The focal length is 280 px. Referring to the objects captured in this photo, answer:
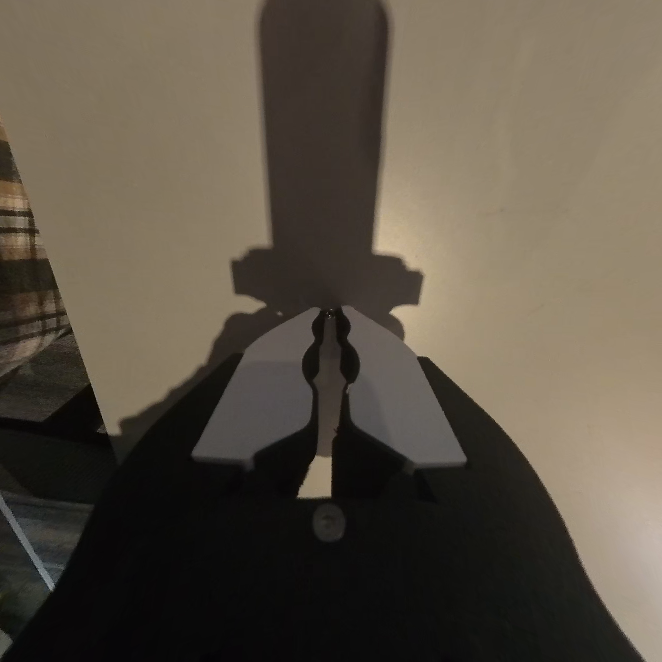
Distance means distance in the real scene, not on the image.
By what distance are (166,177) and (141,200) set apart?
0.69 inches

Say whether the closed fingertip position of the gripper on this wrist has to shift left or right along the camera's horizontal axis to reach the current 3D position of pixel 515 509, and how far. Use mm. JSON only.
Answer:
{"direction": "right", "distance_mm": 37}

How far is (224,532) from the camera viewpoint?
47 millimetres

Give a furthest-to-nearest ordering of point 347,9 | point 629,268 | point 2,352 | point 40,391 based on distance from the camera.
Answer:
point 40,391 → point 2,352 → point 629,268 → point 347,9

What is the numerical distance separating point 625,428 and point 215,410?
0.760ft

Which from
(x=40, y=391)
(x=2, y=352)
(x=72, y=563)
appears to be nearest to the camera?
(x=72, y=563)

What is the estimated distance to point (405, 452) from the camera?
6.5cm

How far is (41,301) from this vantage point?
0.200m

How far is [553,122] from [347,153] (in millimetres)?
82

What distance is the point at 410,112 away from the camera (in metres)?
0.111

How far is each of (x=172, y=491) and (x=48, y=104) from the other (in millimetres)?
165

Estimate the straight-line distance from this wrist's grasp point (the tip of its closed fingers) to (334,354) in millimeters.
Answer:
27

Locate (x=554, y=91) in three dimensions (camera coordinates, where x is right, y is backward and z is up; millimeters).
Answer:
(85, -105, 91)

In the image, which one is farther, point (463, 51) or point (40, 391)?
point (40, 391)

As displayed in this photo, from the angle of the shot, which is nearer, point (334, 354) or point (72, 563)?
point (72, 563)

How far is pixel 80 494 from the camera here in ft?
0.931

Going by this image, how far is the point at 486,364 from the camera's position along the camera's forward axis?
0.510 feet

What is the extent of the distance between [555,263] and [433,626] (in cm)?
14.9

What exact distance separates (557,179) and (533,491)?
0.125 metres

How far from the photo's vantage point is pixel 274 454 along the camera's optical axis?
0.065 meters

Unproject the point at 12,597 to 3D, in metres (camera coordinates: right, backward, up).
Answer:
(-2.101, -1.835, -1.757)

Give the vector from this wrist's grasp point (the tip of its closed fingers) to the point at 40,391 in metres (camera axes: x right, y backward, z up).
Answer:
(-1.156, -0.960, -0.251)

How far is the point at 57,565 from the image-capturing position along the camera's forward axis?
1.701 meters

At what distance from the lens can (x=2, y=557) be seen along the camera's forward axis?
5.459 feet

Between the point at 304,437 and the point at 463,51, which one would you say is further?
the point at 463,51

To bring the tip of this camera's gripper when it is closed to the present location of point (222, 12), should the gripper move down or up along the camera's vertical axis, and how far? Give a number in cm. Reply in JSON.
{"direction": "up", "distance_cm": 10.7}

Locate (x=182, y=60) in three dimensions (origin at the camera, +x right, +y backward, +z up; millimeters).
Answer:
(-58, -108, 105)
